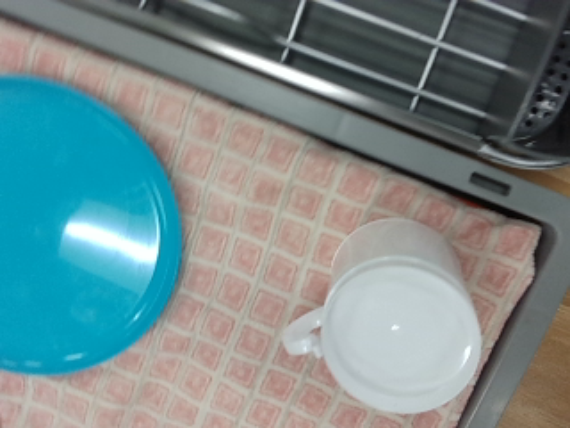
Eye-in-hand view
the spot at (492, 86) camera depth = 34 cm
closest between the spot at (392, 366) and the plate at (72, 223) = the spot at (392, 366)
range delta the spot at (43, 380) minus the mug at (407, 336) = 11 cm
the spot at (512, 134) camera depth = 23 cm
farther from lens, the spot at (61, 49) or the spot at (355, 298) = the spot at (61, 49)
distance camera to the spot at (202, 16) = 35 cm
